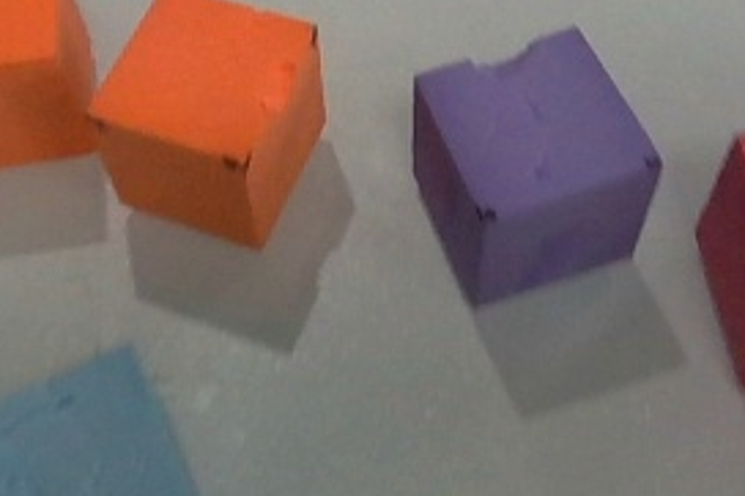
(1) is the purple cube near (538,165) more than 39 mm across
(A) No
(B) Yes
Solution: B
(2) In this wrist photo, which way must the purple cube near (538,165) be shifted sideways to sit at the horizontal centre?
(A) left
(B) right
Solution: A
